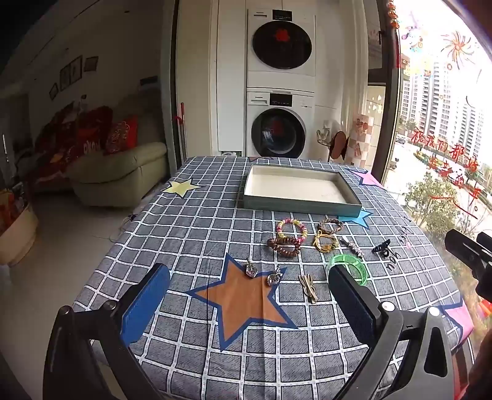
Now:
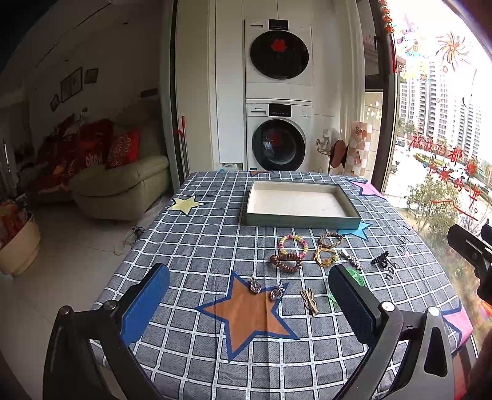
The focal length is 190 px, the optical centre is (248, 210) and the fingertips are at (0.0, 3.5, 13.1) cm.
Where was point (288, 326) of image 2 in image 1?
[285, 313]
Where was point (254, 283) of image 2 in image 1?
[250, 267]
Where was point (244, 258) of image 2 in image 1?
[240, 241]
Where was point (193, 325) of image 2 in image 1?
[183, 310]
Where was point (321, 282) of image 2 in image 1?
[321, 269]
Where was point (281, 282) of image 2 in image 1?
[279, 267]
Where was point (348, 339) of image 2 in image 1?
[349, 329]
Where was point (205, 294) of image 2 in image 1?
[198, 277]
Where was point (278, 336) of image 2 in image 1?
[274, 324]
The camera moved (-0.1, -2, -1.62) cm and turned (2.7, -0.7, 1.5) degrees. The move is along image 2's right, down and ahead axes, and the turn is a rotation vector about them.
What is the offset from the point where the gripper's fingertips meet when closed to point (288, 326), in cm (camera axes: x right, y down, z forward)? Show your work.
Same point in image 1: (285, 313)
Lens distortion: too large to triangulate
Estimated depth ≈ 24.2 cm
Right of the camera ≈ 6.0 cm
Down from the camera ≈ 17.2 cm
From the fingertips = (right, down, depth) - fingertips = (6.0, 17.2, 24.2) - (0.0, 3.5, 13.1) = (6.0, 13.7, 11.1) cm
Between the fingers? no
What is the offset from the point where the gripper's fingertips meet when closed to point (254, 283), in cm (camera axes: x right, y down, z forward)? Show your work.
Same point in image 1: (250, 267)
Lens distortion: small
Corrected for the turn = (250, 267) rotated by (-2.7, 0.7, -1.5) degrees = (254, 277)
Shift in y = 277 - 283 = -6 px, too small to triangulate
Estimated depth ≈ 31.3 cm
Right of the camera ≈ 1.1 cm
Down from the camera ≈ 12.6 cm
From the fingertips = (right, down, depth) - fingertips = (1.1, 12.6, 31.3) - (0.0, 3.5, 13.1) = (1.1, 9.1, 18.2) cm
Between the fingers? no
